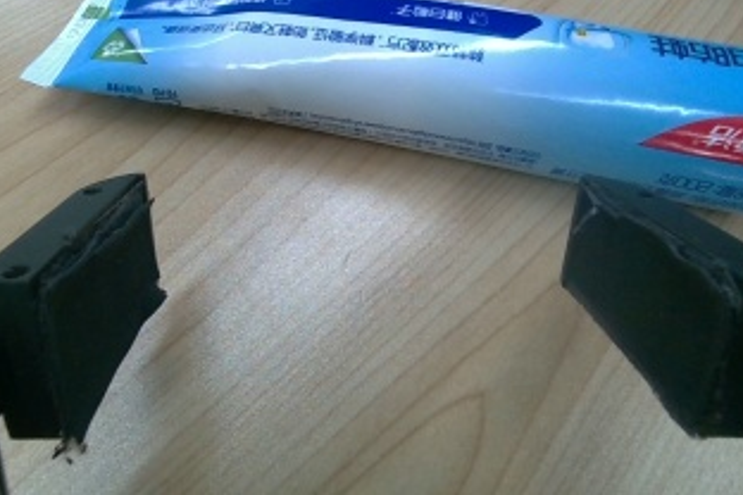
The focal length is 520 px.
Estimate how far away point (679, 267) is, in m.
0.07
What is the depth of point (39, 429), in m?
0.07
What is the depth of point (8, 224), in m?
0.12
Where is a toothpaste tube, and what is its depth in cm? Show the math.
Pixel: (544, 96)
Edge pixels: (425, 149), (451, 2)
Apparent size = √((451 - 425)² + (149 - 2)²) = 149 px
Actual size ≈ 3.5 cm
Depth = focal length × actual size / apparent size = 520 × 3.5 / 149 = 12.2 cm
